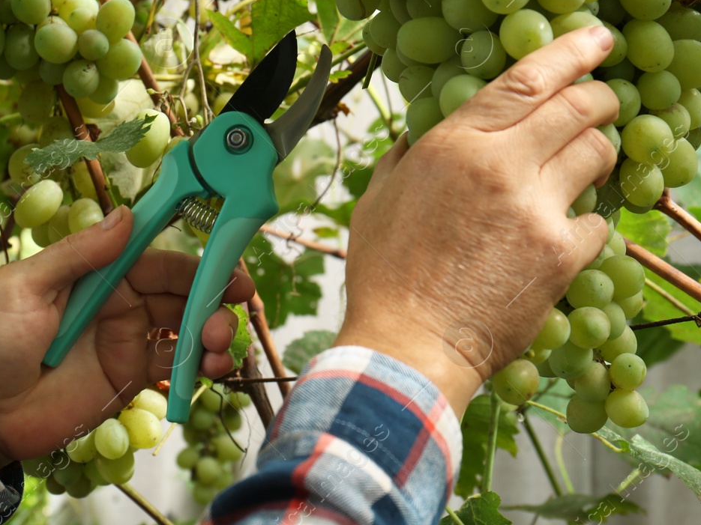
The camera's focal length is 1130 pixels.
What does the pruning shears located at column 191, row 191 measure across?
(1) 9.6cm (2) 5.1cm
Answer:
2
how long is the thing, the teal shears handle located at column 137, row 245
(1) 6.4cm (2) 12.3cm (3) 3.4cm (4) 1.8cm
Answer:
2
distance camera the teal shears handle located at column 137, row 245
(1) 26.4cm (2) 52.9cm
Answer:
2
